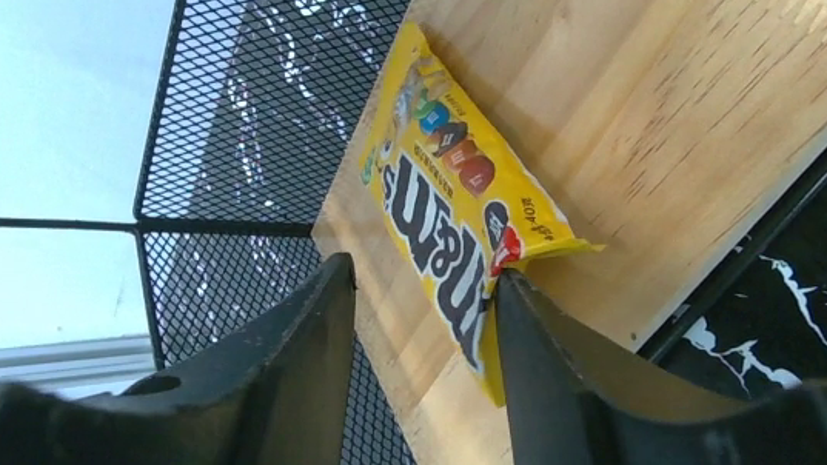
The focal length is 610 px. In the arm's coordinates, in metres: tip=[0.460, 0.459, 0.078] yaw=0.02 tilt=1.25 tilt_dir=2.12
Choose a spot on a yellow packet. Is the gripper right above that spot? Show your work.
Yellow packet: pixel (467, 211)
Where the gripper would land: (474, 283)
Gap right in the picture ≈ -0.005 m
Gap up in the picture ≈ 0.019 m
Picture right, in the arm's axes = (cos(yaw), sin(yaw)) = (cos(0.02), sin(0.02)) = (1.000, 0.020)
Picture up, in the arm's axes = (-sin(yaw), cos(yaw)) = (-0.020, 1.000)
Move = gap right × picture right + gap up × picture up = -0.005 × (1.000, 0.020) + 0.019 × (-0.020, 1.000) = (-0.005, 0.019) m
Goal = tip + move = (0.460, 0.459) + (-0.005, 0.019) = (0.455, 0.478) m
Length of the move = √((-0.005)² + 0.019²) = 0.01965 m
Lined up (within 0.02 m)? 0.01965 < 0.02, so yes
